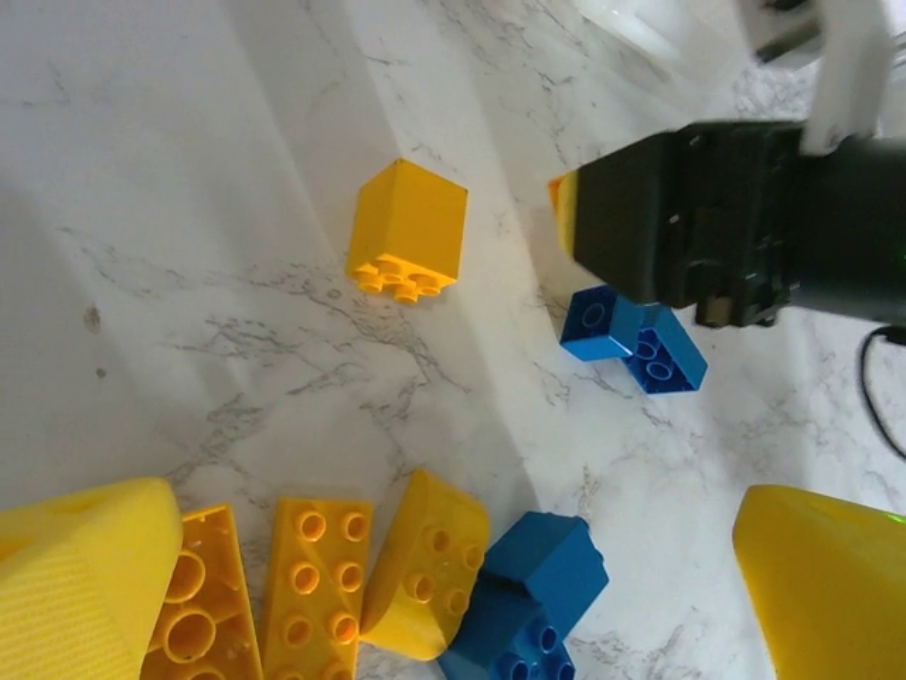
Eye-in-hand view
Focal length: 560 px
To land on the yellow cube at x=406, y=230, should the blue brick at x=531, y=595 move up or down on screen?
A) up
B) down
A
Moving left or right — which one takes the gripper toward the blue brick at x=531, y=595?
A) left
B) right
B
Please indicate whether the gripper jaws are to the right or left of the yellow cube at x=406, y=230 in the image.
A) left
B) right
B
